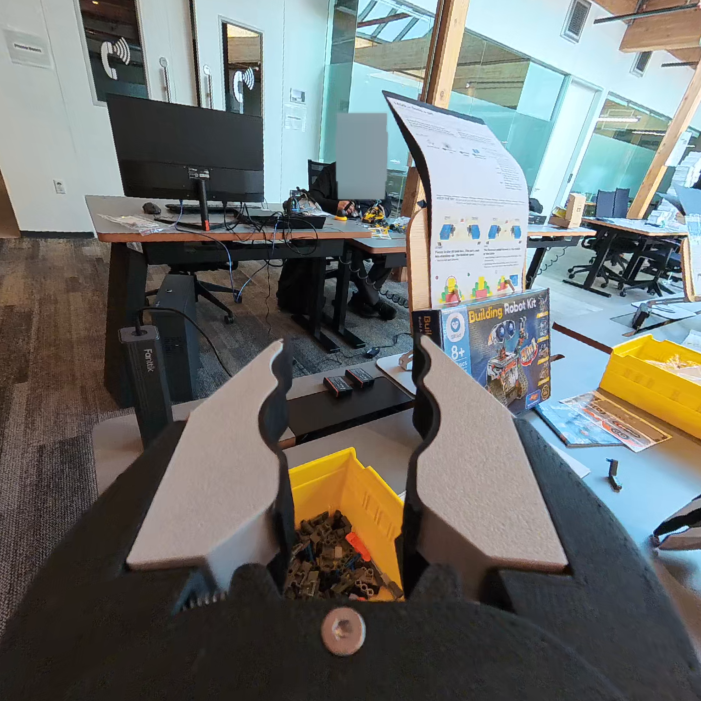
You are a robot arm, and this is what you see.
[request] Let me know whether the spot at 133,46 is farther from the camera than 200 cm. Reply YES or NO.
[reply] YES.
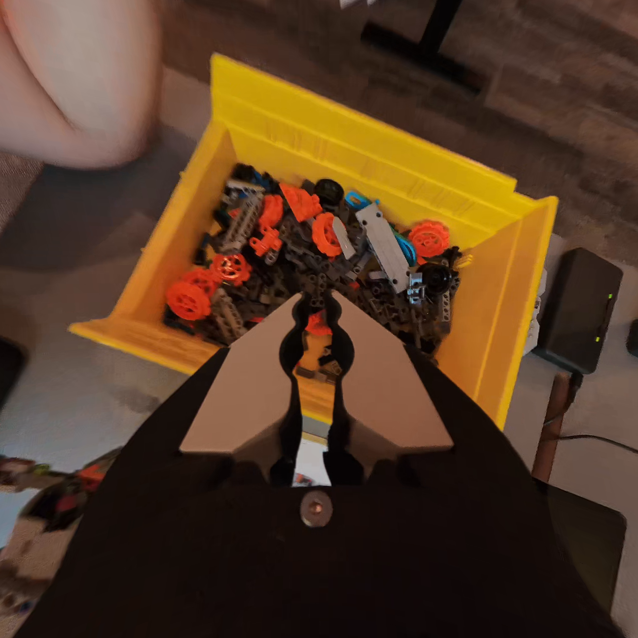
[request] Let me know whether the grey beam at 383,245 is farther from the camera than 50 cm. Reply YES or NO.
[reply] NO.
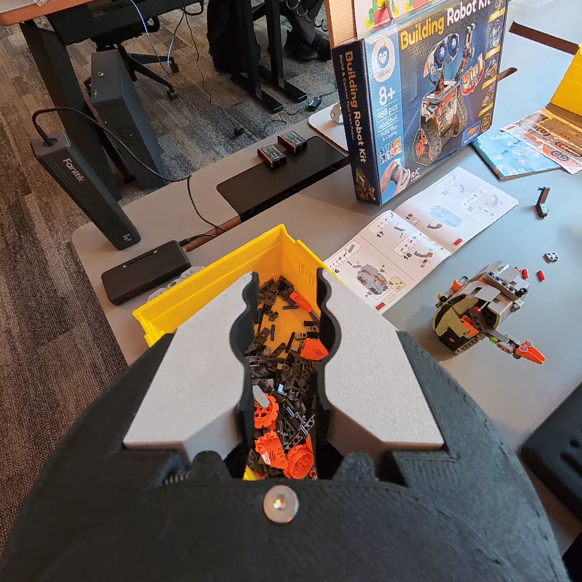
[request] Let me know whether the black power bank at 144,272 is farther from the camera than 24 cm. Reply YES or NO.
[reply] YES.
